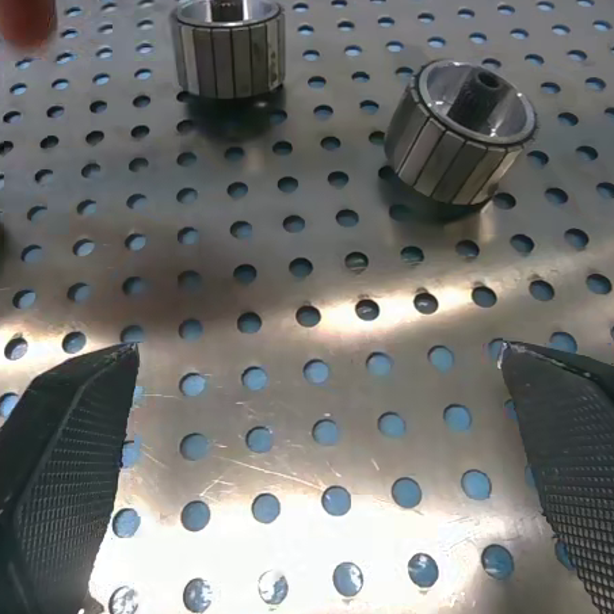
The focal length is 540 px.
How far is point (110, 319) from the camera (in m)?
0.145
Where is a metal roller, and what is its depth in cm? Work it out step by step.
Position in the image: (461, 126)
Edges: (416, 190), (495, 73)
Span in pixels = √((495 - 416)² + (190 - 73)²) = 141 px
Physical span ≈ 3.7 cm
Depth = focal length · physical span / span in pixels = 540 · 3.7 / 141 = 14.2 cm
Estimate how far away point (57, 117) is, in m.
0.188
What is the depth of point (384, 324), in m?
0.140
